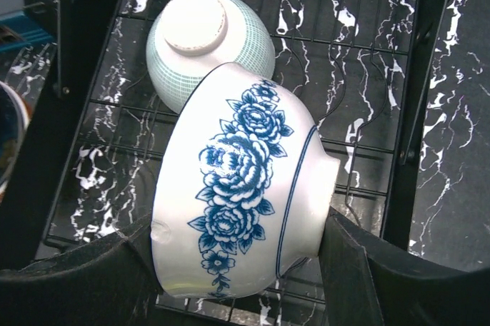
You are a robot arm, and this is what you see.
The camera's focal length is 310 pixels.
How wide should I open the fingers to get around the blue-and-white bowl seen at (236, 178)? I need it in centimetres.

Maybe 6.5 centimetres.

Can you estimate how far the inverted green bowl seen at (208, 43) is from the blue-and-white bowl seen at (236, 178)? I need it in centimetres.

It's about 14.9 centimetres.

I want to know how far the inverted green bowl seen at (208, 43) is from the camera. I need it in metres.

0.219 metres or so.

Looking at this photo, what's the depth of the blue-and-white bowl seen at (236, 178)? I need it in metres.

Maybe 0.106 metres.

